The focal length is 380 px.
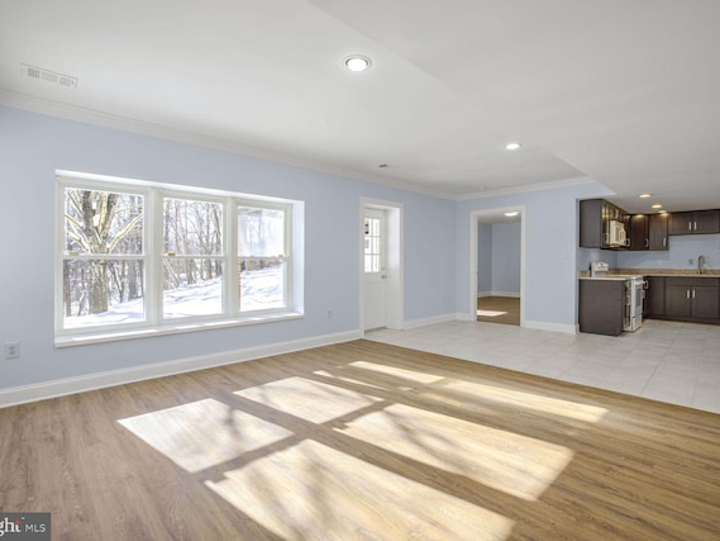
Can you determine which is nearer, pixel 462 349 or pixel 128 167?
pixel 128 167

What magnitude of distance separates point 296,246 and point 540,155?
10.8 ft

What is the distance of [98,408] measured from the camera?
307 cm

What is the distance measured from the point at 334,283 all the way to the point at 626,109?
12.6ft

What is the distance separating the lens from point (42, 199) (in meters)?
3.27

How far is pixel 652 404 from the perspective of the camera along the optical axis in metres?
3.08

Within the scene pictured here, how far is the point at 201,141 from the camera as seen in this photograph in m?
4.10

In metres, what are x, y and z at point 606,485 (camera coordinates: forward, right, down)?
(1.97, 1.31, 1.14)

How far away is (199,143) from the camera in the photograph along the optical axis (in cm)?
409

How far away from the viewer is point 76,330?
363cm

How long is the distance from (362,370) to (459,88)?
114 inches

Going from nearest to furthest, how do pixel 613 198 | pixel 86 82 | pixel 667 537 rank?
1. pixel 667 537
2. pixel 86 82
3. pixel 613 198

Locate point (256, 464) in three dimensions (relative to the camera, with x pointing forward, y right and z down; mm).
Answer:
(2217, -601, 1126)

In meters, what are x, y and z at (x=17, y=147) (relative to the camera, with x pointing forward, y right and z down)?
(3.14, -2.78, -1.00)

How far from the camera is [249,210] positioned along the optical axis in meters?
4.85

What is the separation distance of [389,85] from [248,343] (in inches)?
128

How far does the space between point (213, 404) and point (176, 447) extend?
2.35ft

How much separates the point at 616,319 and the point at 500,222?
618 cm

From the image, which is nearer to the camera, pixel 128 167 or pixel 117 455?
pixel 117 455

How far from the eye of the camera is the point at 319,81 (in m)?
2.77

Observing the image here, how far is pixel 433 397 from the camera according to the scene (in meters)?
3.29

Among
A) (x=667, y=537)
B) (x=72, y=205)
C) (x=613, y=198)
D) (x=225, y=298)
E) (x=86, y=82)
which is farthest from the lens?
(x=613, y=198)
